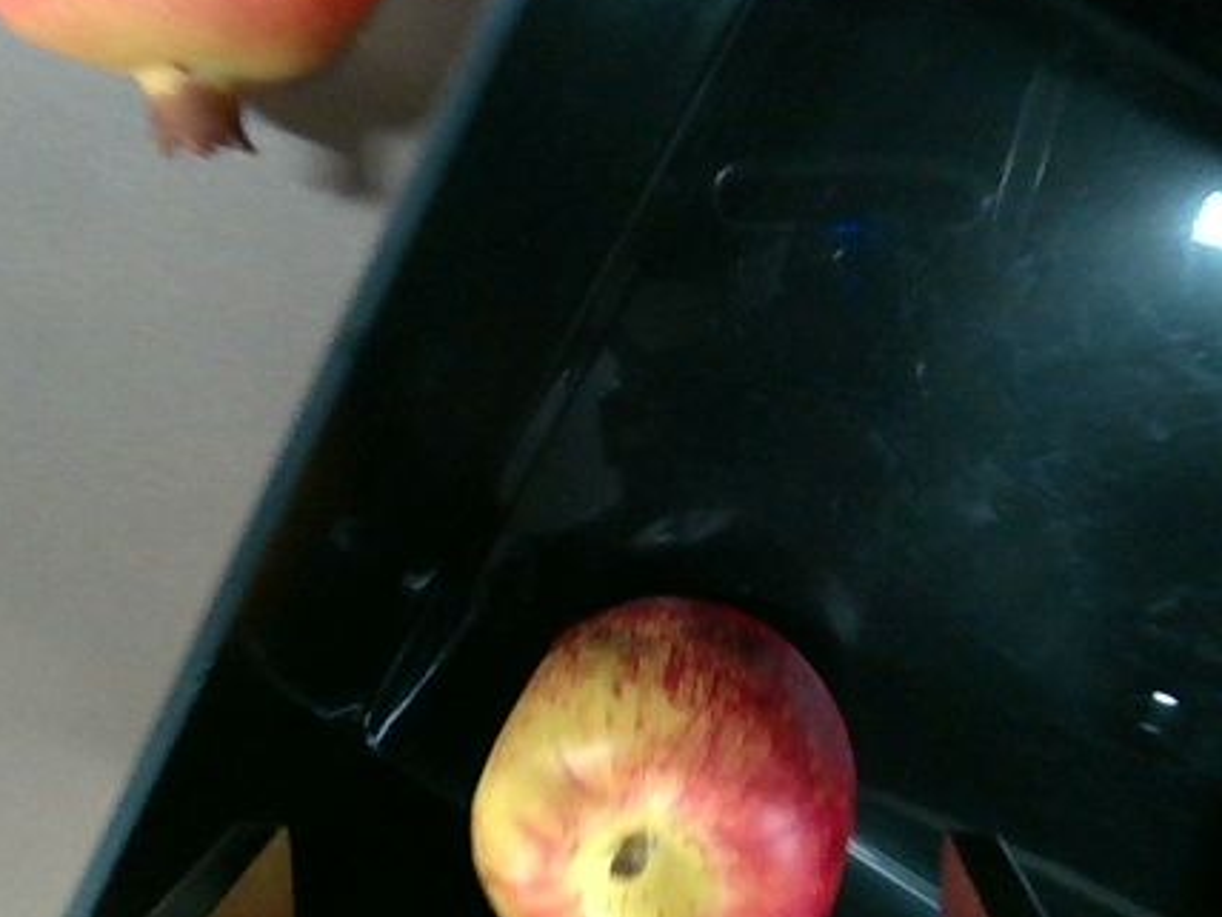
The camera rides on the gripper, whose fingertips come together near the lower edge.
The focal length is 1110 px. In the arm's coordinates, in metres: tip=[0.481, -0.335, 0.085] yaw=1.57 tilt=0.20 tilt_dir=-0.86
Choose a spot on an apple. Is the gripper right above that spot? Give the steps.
Apple: pixel (666, 781)
Where the gripper would land: (644, 813)
Offset right in the image ~ 0.004 m
Offset up in the image ~ 0.006 m
Image right, in the arm's axes = (cos(yaw), sin(yaw)) = (cos(1.57), sin(1.57)) = (0.001, 1.000)
Image up, in the arm's axes = (-sin(yaw), cos(yaw)) = (-1.000, 0.001)
Move = offset right * image right + offset up * image up = 0.004 * (0.001, 1.000) + 0.006 * (-1.000, 0.001) = (-0.006, 0.004) m
Target = tip + move = (0.481, -0.335) + (-0.006, 0.004) = (0.475, -0.331) m
Length of the move = sqrt((-0.006)**2 + 0.004**2) = 0.007 m
Lined up (within 0.02 m)? 0.007 < 0.02, so yes
